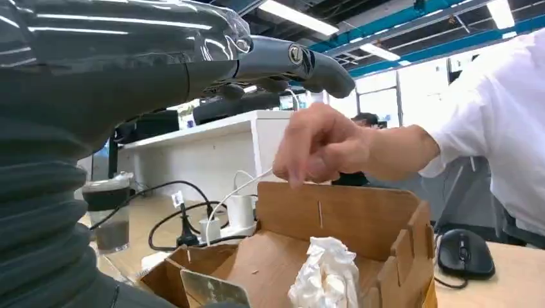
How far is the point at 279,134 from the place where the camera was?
48.2 cm

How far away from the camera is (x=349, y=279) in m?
0.16
